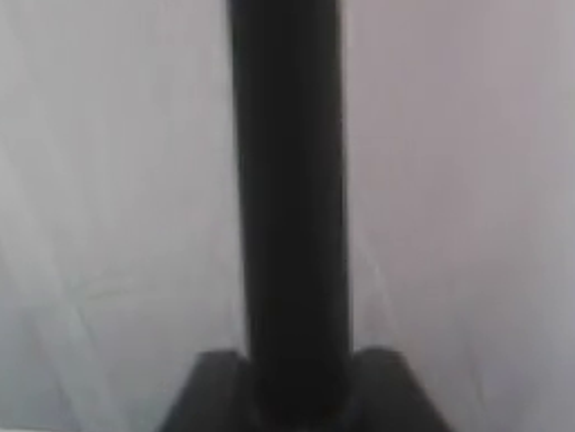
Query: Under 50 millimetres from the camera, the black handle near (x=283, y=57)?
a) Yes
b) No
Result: b
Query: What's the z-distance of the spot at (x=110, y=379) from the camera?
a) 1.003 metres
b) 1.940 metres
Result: a
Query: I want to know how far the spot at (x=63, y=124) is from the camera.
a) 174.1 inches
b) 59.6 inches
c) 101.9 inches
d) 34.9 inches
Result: d
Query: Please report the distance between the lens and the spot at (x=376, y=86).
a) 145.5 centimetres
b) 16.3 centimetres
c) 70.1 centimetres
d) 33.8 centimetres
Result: c
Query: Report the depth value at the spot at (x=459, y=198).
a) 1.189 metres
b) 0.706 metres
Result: b
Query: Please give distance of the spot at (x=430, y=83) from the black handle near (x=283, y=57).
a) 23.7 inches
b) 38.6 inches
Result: a
